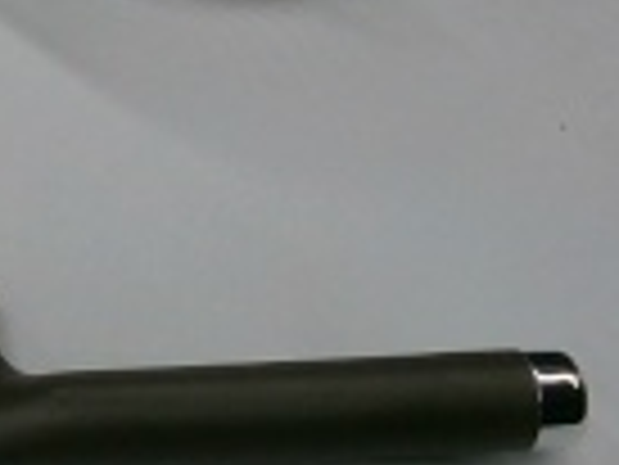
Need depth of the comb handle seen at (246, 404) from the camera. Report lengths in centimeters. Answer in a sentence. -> Along the camera's viewing axis, the comb handle seen at (246, 404) is 17.8 centimeters out.
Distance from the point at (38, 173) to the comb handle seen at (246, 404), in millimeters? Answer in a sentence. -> The segment joining the comb handle seen at (246, 404) and the point at (38, 173) has a length of 91 millimeters.
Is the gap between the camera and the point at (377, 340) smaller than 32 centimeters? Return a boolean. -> True
